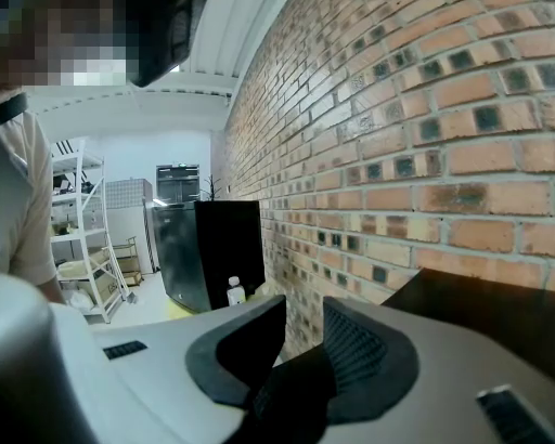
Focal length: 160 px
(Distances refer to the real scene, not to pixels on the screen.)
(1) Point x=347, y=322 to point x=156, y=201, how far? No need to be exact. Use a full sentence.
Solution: Point x=156, y=201 lies at a distance from point x=347, y=322 of about 534 centimeters.
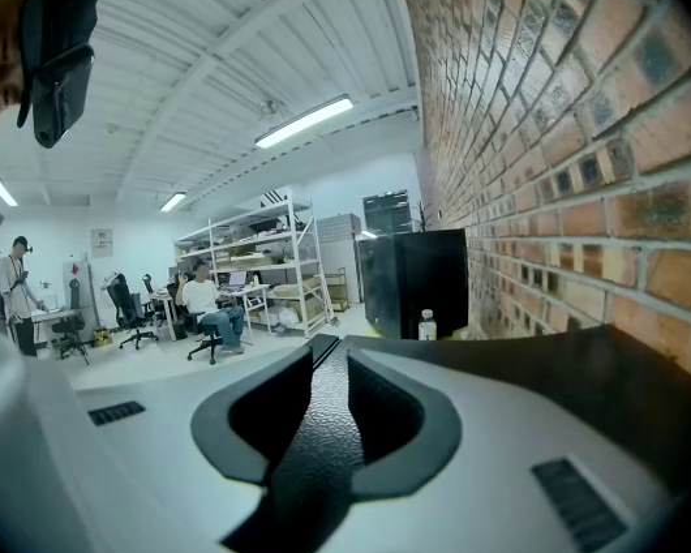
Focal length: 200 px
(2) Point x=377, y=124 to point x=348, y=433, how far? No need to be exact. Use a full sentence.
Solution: Point x=348, y=433 lies at a distance from point x=377, y=124 of about 314 centimeters.
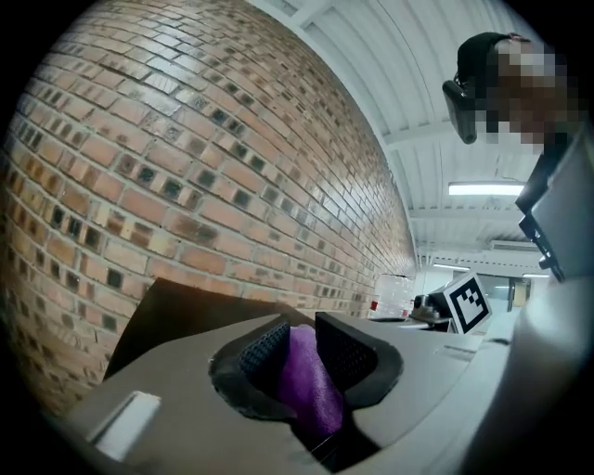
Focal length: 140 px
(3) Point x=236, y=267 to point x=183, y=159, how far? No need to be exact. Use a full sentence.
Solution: Point x=183, y=159 lies at a distance from point x=236, y=267 of about 31 centimeters.
